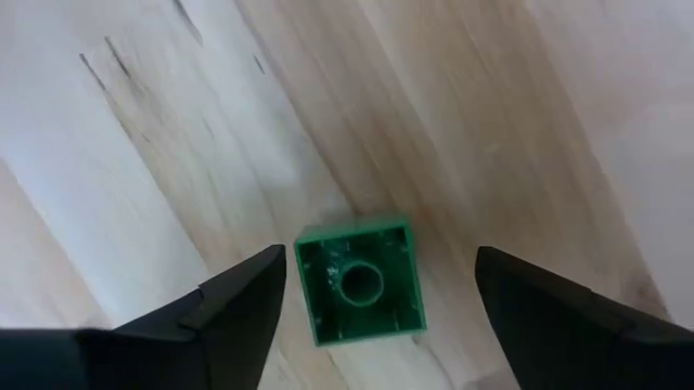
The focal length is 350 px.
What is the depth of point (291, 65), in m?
0.11
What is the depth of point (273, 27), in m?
0.11
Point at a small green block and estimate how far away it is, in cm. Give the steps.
Pixel: (355, 255)
Opposite edges: (304, 288), (415, 271)
Size in the image = √((415 - 304)² + (288 - 271)²) = 112 px
Real size ≈ 3.1 cm
Depth = focal length × real size / size in the image = 350 × 3.1 / 112 = 9.7 cm
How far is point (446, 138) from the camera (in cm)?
11.2
